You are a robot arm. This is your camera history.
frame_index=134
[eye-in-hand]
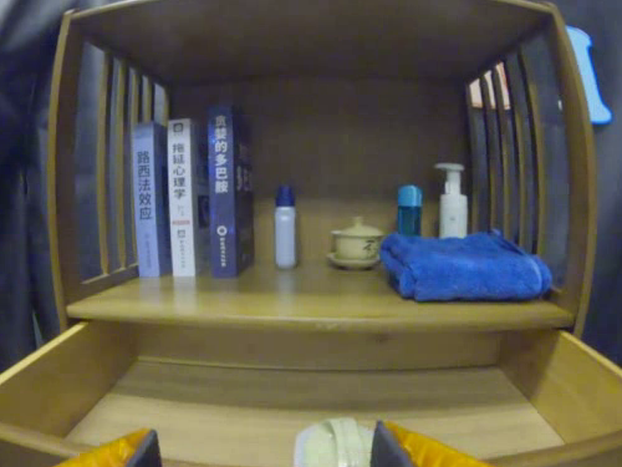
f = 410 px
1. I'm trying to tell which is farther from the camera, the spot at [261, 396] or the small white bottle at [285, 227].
the small white bottle at [285, 227]
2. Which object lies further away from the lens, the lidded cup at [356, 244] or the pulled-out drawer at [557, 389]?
the lidded cup
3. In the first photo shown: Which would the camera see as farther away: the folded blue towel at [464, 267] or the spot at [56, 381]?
the folded blue towel at [464, 267]
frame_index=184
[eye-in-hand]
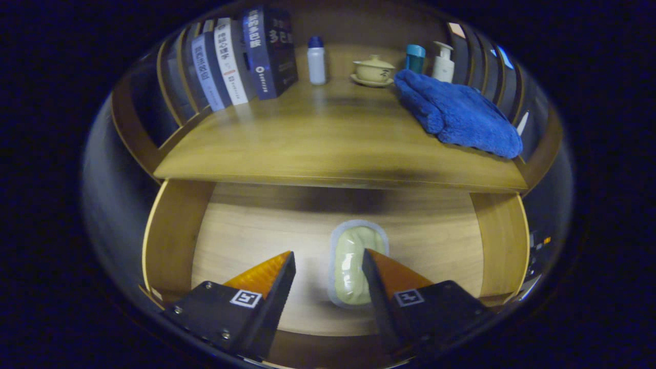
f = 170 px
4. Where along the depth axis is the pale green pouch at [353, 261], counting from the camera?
about 187 millimeters
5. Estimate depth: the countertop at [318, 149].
about 149 millimeters
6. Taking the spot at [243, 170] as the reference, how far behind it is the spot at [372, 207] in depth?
about 115 millimeters
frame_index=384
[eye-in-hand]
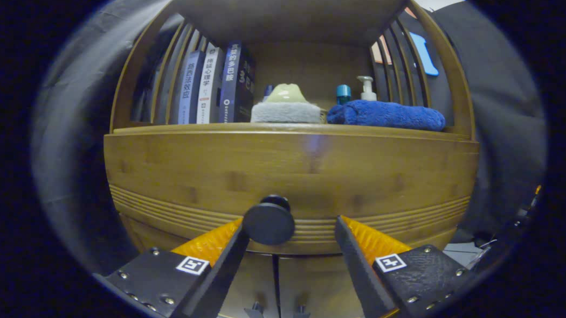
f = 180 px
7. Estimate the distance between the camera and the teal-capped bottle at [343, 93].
about 402 millimeters
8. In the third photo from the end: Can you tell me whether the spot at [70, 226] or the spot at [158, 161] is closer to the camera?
the spot at [70, 226]
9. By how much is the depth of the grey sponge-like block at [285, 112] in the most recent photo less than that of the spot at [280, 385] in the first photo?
297 millimeters
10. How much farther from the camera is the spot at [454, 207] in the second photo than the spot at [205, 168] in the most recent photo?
80 millimeters
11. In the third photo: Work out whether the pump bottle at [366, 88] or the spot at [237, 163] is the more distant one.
the pump bottle at [366, 88]
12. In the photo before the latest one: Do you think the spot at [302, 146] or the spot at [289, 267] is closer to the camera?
the spot at [289, 267]
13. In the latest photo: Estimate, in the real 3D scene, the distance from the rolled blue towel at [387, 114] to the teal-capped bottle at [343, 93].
about 238 millimeters
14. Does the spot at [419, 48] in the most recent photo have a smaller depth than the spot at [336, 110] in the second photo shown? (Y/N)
N
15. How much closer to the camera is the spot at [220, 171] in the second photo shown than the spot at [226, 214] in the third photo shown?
28 millimeters
